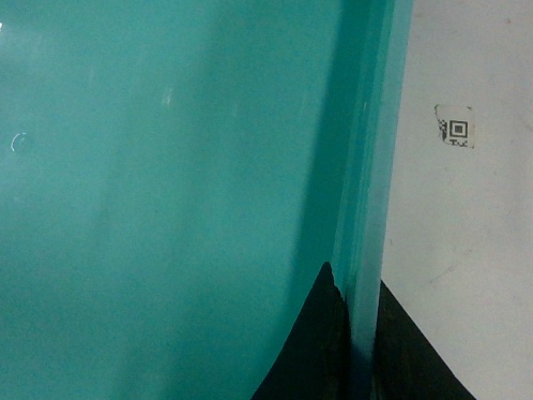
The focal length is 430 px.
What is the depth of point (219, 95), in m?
0.204
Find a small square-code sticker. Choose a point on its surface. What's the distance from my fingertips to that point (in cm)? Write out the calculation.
Where the fingertips would meet: at (346, 273), depth ≈ 10.1 cm
Small square-code sticker: at (455, 119), depth ≈ 19.9 cm
Forward = object depth - fingertip depth = 19.9 - 10.1 = 9.8 cm
Right of the fingertips ≈ 5.9 cm
Down from the fingertips ≈ -4.9 cm
Distance = √(forward² + right² + down²) = √(9.8² + 5.9² + (-4.9)²) = 12.4 cm
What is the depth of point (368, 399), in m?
0.076
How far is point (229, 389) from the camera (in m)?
0.170
